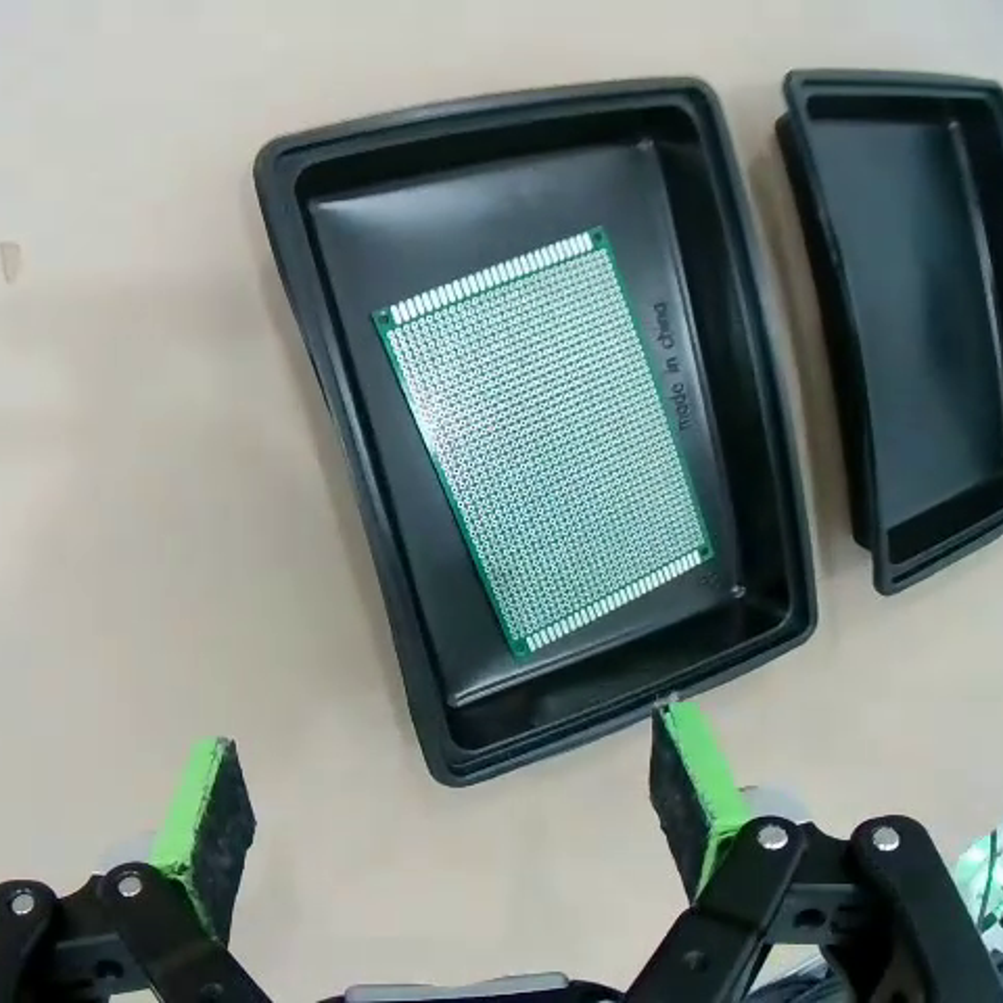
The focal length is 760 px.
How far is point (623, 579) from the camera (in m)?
0.250
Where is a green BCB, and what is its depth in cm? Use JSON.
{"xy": [548, 437], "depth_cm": 23.5}
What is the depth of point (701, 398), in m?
0.246
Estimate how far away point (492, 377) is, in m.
0.228
